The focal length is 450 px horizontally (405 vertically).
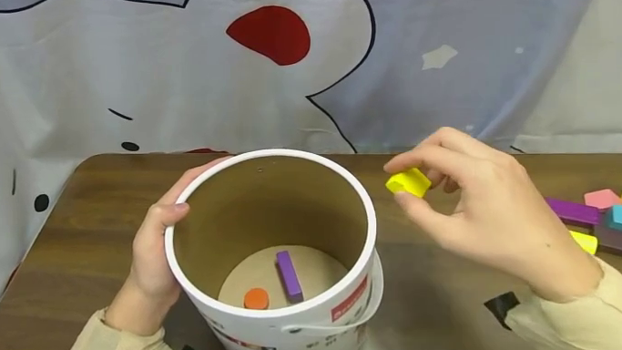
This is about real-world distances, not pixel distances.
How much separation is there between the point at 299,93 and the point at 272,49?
0.086 metres

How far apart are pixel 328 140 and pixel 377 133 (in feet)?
0.237

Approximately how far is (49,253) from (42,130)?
0.657 feet

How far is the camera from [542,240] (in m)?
0.339

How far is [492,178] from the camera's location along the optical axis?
0.343 meters

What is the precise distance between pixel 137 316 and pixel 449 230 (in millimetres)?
268

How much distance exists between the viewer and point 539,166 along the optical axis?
699 millimetres

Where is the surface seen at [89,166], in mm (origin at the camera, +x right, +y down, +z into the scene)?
(-383, -13, 732)

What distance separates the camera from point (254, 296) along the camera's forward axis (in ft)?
1.733

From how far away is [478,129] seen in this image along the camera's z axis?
66.5 centimetres

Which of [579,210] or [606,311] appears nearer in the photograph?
[606,311]

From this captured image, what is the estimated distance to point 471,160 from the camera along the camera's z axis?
35.2 centimetres

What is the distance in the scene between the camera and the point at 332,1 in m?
0.477

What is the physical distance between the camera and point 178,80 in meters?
0.598

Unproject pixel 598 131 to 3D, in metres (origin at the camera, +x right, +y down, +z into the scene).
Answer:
(0.387, -0.070, 0.672)

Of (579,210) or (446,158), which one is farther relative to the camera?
(579,210)

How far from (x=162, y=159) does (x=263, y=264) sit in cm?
30.8

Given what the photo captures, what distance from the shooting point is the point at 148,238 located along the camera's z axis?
1.207ft

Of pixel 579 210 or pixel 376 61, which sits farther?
pixel 579 210

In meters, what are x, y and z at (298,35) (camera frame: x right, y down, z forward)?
(-0.014, -0.184, 0.520)

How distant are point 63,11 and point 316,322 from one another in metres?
0.471

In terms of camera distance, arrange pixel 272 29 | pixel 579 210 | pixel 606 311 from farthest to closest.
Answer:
pixel 579 210, pixel 272 29, pixel 606 311

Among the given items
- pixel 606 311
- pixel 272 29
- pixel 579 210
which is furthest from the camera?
pixel 579 210
